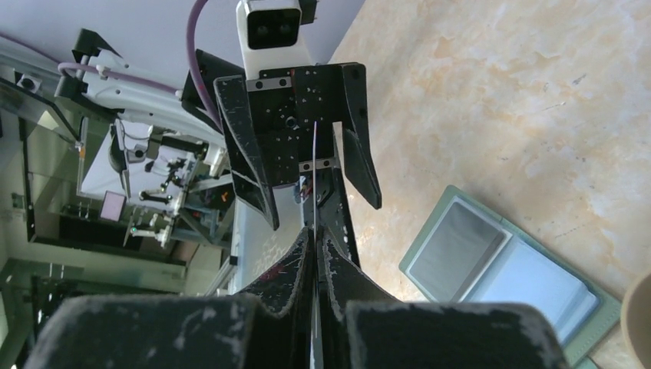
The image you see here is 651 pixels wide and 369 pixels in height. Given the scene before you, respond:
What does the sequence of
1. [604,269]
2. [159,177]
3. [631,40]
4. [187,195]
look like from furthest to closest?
[159,177] → [187,195] → [631,40] → [604,269]

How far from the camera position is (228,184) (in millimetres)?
3528

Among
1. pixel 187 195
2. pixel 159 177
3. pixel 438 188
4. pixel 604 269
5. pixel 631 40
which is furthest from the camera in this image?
pixel 159 177

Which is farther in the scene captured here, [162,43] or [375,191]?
[162,43]

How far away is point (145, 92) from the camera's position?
409 millimetres

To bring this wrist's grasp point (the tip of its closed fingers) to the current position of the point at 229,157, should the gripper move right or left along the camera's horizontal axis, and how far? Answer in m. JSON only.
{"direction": "left", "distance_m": 0.075}

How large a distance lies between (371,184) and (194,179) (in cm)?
328.8

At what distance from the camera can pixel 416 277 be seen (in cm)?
32.4

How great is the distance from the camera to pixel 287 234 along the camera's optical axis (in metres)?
0.69

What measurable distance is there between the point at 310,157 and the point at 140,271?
5.81 meters

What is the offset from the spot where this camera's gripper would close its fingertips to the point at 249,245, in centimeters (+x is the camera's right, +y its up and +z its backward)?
(-20.5, -13.9, -75.4)

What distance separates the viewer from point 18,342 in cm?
425.0

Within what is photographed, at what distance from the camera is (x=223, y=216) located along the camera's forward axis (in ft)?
13.03

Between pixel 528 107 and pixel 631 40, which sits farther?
pixel 528 107

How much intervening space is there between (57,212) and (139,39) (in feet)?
15.01

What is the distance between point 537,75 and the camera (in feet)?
0.96

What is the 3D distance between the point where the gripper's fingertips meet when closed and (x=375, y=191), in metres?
0.11

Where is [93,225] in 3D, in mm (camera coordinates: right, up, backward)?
(-3092, -514, -4369)

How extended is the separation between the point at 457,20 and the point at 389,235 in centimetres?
27.8

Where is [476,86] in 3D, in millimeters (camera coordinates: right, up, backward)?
(161, 107, -352)

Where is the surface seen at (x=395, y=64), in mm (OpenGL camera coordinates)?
(107, 186, -505)

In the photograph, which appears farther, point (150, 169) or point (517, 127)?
point (150, 169)

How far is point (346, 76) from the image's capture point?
0.27 meters

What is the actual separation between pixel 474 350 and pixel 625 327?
0.653 ft

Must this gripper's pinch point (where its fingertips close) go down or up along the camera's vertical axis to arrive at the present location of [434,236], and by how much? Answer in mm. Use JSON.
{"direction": "down", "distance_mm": 27}

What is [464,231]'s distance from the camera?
296mm

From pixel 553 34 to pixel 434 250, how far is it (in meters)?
0.22
